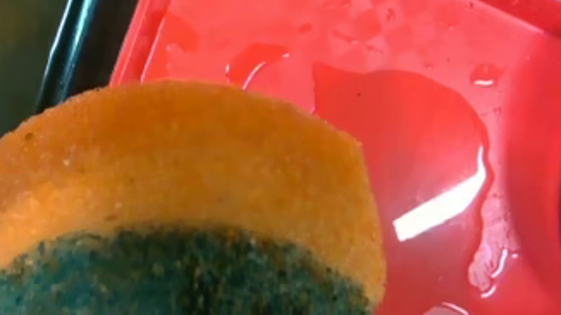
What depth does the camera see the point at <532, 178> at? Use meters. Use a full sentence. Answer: The distance between the lens and the point at <532, 178> is 0.294 meters.
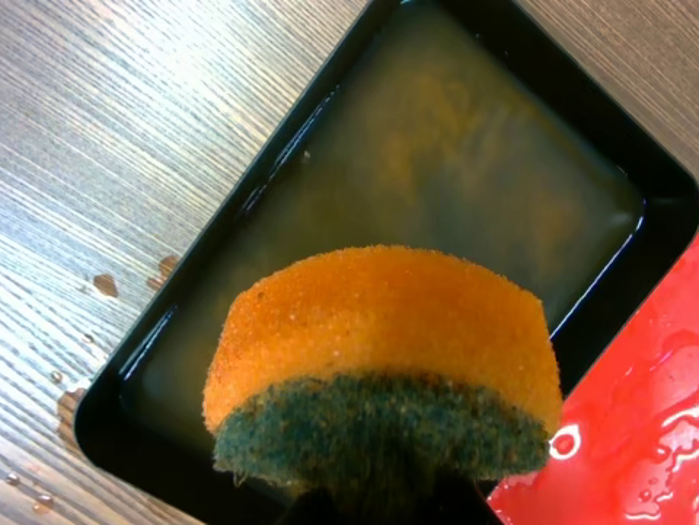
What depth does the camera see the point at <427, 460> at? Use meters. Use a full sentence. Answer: The distance between the lens and the point at <427, 460> is 0.068 meters.
